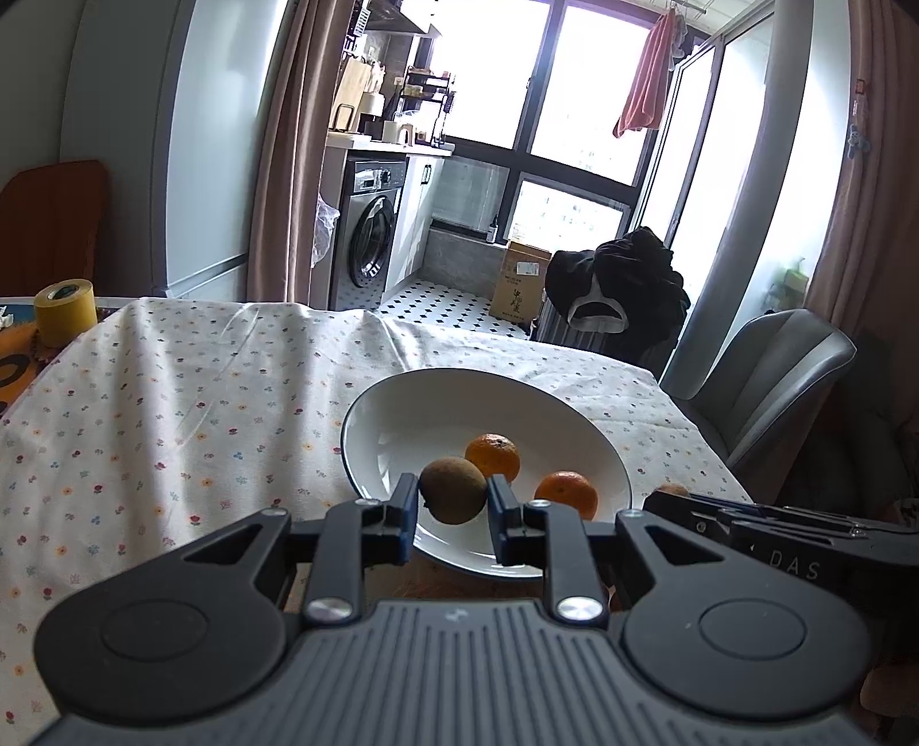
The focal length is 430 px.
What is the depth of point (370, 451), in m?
0.28
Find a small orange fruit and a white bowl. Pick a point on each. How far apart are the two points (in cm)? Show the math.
Small orange fruit: at (489, 451), depth ~ 28.9 cm
White bowl: at (413, 418), depth ~ 33.0 cm
Offset in the image plane ~ 5.9 cm
Depth offset = 33.0 - 28.9 = 4.1 cm
Straight-line distance = sqrt(offset in the image plane**2 + depth offset**2) = sqrt(5.9**2 + 4.1**2) = 7.2 cm
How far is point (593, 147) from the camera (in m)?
2.33
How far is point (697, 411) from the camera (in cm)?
117.6
